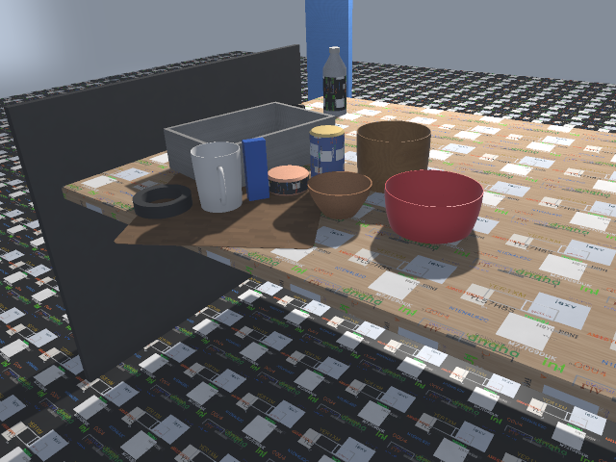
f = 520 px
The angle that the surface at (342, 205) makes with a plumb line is 24°.
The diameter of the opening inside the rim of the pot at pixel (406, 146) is 0.141 m.
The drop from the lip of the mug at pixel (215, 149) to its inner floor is 0.105 m.
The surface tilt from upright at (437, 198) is 14°.
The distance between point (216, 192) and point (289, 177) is 0.150 m.
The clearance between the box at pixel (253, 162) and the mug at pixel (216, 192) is 0.007 m.
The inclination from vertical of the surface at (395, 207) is 4°.
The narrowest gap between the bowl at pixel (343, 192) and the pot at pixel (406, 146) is 0.055 m.
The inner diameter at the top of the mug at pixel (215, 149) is 0.086 m.
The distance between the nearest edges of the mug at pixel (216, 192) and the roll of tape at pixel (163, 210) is 0.016 m.
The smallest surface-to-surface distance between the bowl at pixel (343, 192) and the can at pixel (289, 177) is 0.057 m.
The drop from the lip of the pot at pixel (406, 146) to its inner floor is 0.097 m.
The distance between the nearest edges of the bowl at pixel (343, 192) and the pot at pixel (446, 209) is 0.026 m.
